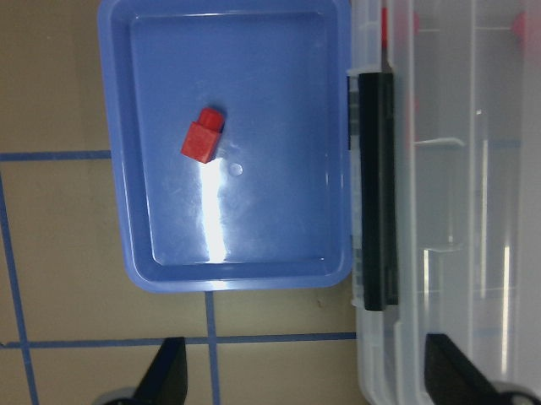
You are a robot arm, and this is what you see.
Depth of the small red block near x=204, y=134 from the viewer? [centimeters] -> ~42.6 cm
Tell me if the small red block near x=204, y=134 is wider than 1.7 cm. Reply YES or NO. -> YES
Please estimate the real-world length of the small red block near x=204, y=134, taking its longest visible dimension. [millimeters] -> ~58 mm
